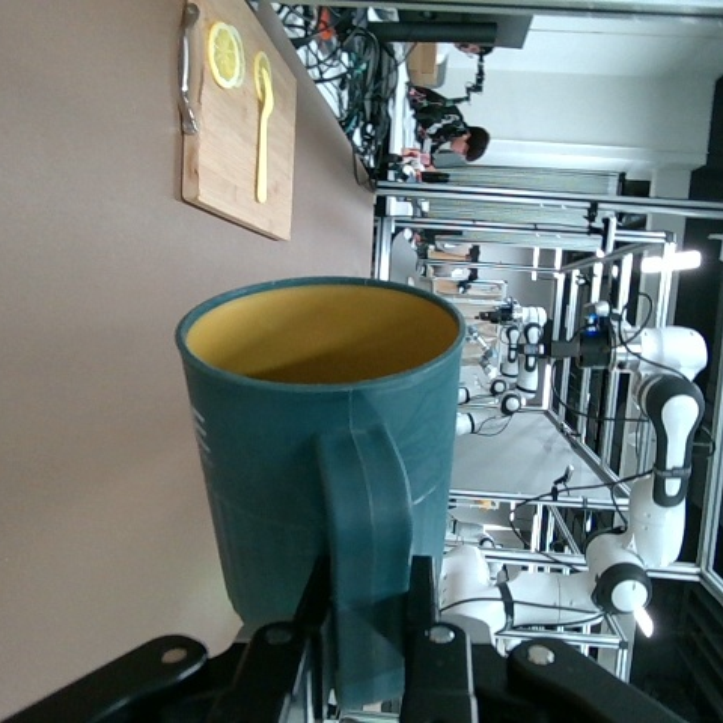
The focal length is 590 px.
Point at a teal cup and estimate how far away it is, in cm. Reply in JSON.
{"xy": [320, 458], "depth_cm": 12.9}
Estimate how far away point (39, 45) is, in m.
0.36
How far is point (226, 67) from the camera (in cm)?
59.3
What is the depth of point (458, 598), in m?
1.20
